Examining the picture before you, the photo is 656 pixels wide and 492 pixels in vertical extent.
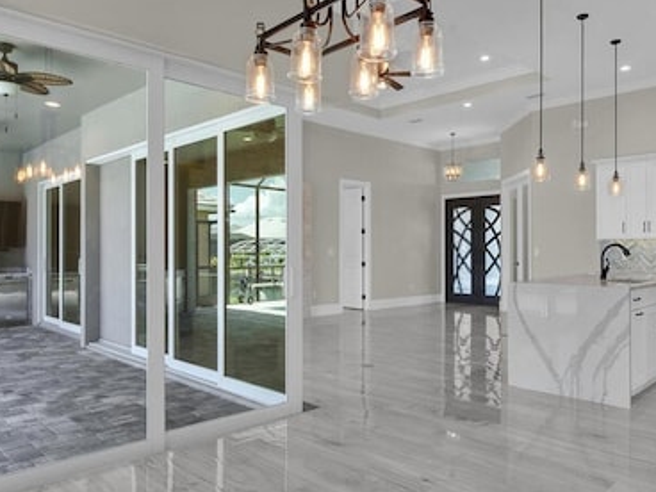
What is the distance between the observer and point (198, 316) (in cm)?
434

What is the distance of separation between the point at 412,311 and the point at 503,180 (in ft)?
9.51

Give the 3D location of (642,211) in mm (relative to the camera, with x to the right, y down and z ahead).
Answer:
(4272, -469, 7359)

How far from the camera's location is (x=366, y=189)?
422 inches

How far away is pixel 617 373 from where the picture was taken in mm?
4080

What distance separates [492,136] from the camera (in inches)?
431

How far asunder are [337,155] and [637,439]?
7.57 metres

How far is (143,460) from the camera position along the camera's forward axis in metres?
3.29

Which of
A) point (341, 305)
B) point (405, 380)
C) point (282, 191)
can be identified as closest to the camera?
point (282, 191)

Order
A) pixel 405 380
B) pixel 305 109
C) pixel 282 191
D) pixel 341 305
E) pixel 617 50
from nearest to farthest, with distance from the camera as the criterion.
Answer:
pixel 305 109 < pixel 282 191 < pixel 405 380 < pixel 617 50 < pixel 341 305

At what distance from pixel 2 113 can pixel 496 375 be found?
14.3ft

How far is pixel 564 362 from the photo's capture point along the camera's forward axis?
14.4 feet

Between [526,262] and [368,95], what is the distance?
8.32 metres

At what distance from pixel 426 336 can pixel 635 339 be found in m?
3.52

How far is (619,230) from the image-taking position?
24.7 ft

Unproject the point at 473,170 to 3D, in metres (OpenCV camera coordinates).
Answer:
(3.10, -1.60, 11.73)

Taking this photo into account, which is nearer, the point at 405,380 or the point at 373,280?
the point at 405,380

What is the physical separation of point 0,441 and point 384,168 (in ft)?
28.8

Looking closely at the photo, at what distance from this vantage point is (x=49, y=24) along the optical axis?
9.76ft

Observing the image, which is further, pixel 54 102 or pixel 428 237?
pixel 428 237

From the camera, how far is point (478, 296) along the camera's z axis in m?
11.5

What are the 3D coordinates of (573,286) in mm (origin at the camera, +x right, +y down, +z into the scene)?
(1971, 322, 4379)
